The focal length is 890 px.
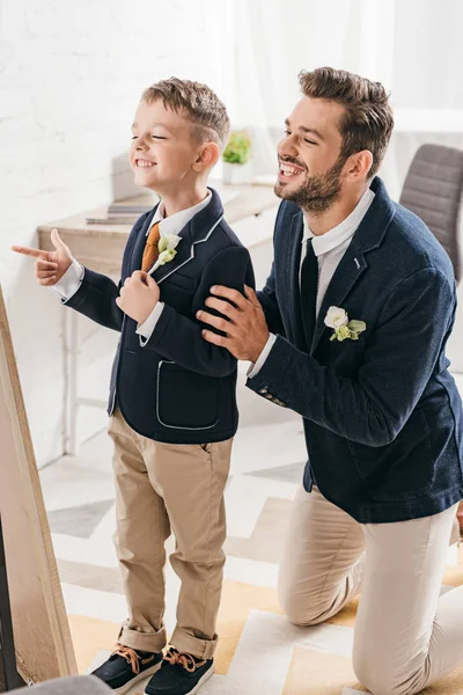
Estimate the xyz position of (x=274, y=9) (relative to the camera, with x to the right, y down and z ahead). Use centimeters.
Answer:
(18, -144, 380)

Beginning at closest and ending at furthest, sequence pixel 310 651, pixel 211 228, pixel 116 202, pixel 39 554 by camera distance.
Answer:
pixel 39 554 < pixel 211 228 < pixel 310 651 < pixel 116 202

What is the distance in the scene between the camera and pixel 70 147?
276 centimetres

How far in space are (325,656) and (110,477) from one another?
1.10 m

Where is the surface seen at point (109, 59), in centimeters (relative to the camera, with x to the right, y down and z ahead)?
(-40, -94, 291)

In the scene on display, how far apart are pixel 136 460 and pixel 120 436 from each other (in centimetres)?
6

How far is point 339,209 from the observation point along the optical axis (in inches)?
64.9

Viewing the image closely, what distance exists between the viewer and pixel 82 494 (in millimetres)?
2693

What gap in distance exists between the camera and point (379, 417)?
5.21 ft

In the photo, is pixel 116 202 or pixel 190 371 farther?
pixel 116 202

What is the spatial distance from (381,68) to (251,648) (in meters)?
2.61

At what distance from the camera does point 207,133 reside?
1623 mm

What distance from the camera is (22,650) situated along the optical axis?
4.96 feet

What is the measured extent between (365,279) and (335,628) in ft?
2.84

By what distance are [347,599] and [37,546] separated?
3.25ft

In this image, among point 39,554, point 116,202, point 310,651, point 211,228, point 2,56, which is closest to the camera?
point 39,554

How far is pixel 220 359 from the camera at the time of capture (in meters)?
1.59

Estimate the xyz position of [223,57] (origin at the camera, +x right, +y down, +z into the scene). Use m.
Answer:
(-0.03, -1.26, 3.87)

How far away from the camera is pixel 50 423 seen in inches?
113

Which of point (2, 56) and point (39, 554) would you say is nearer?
point (39, 554)

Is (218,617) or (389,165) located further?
(389,165)

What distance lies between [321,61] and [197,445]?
8.53ft

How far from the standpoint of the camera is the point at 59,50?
103 inches
